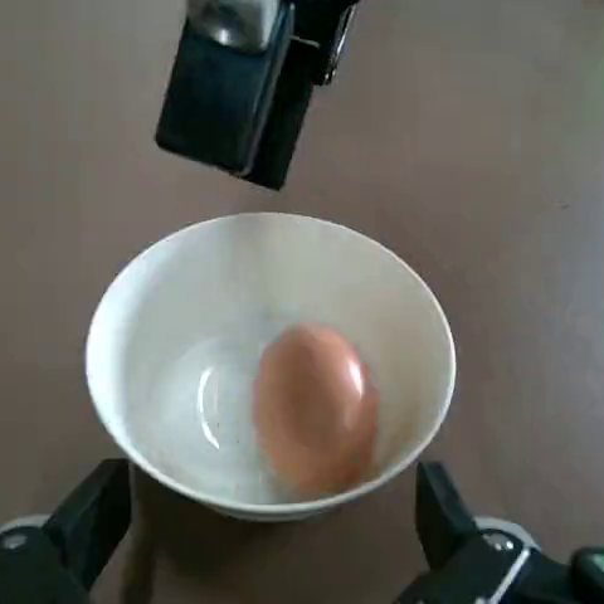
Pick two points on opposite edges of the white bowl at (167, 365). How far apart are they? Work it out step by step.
Real size ≈ 10.8 cm
Edge pixels: (112, 284), (428, 442)
Size in the image = √((428 − 112)² + (442 − 284)²) = 353 px
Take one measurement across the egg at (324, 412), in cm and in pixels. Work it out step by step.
Real size ≈ 4.4 cm
Edge pixels: (253, 412), (378, 412)
Size in the image = 378 − 253 = 125 px
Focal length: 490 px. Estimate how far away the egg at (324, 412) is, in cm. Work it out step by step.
Distance = focal length × real size ÷ size in the image = 490 × 4.4 ÷ 125 = 17.2 cm
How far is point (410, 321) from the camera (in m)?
0.17
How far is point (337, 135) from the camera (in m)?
0.32
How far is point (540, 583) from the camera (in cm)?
9.2
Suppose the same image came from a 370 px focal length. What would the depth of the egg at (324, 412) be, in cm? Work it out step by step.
Distance = focal length × real size ÷ size in the image = 370 × 4.4 ÷ 125 = 13.0 cm
